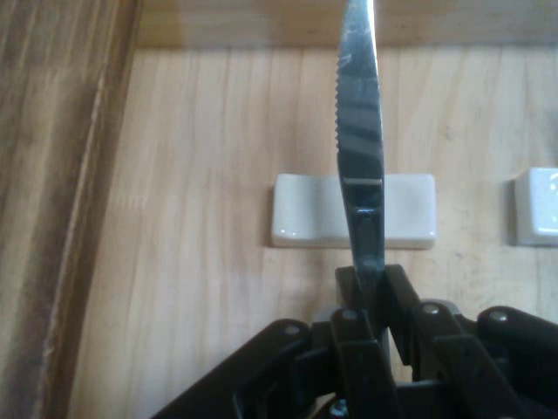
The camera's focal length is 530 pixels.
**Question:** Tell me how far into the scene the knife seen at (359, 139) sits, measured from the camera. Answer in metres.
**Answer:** About 0.169 metres.

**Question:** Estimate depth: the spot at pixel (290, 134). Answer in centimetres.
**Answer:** About 26.6 centimetres.

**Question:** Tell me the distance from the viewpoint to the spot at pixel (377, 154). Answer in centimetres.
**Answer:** About 17.0 centimetres.

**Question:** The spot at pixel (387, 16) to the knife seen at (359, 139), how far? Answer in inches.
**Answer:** About 4.5 inches.

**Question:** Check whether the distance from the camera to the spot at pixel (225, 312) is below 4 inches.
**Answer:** No.

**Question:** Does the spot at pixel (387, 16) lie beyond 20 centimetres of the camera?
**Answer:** Yes.

